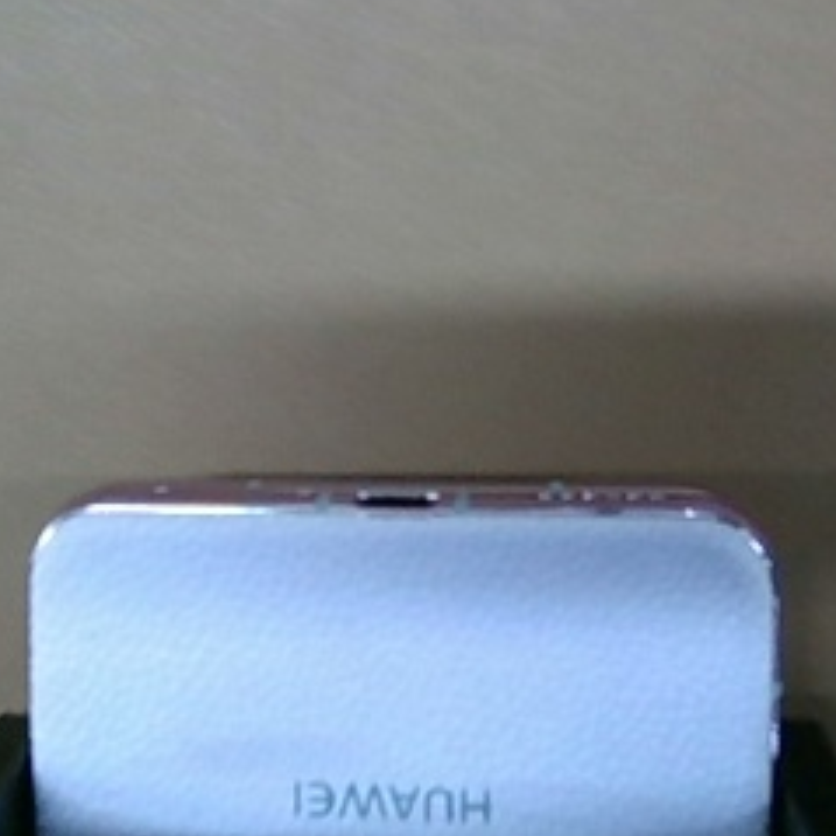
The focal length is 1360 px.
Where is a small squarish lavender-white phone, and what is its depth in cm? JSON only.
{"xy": [400, 760], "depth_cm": 12.8}
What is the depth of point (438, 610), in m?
0.127
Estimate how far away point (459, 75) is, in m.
0.158
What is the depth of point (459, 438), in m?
0.162
